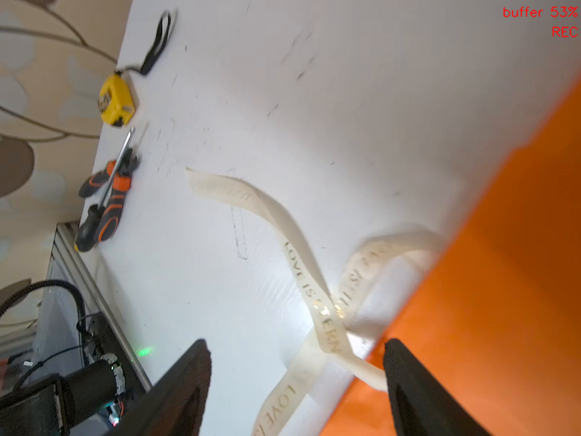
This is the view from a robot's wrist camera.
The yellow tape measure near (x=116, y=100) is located 40 cm from the end effector's fingertips.
